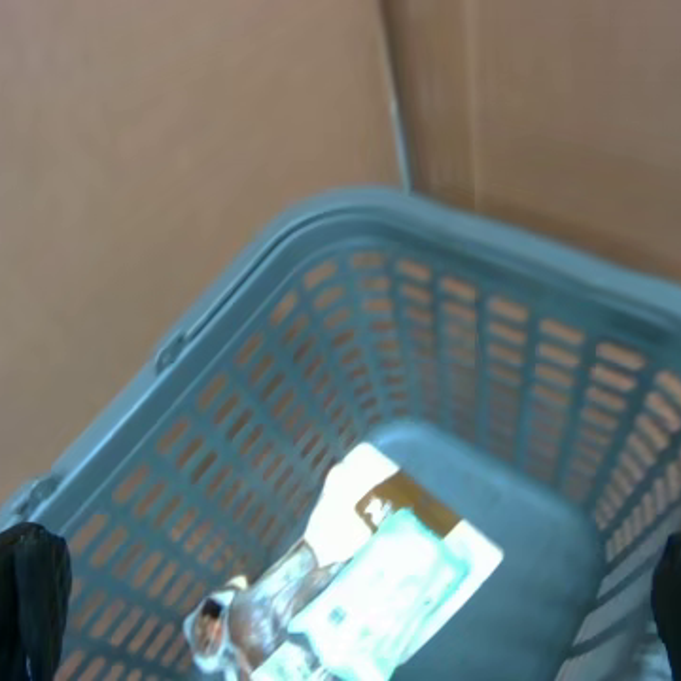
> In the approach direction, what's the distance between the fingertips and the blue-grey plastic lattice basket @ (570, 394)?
26.9 cm forward.
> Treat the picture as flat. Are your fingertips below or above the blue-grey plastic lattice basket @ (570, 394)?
In the picture, the fingertips are below the blue-grey plastic lattice basket @ (570, 394).
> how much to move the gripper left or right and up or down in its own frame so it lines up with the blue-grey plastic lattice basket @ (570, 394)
Move the gripper 13.8 cm to the right and 13.2 cm down.
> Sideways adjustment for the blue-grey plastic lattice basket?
Something like 13.8 cm to the right.
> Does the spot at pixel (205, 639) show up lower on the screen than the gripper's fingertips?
Yes.
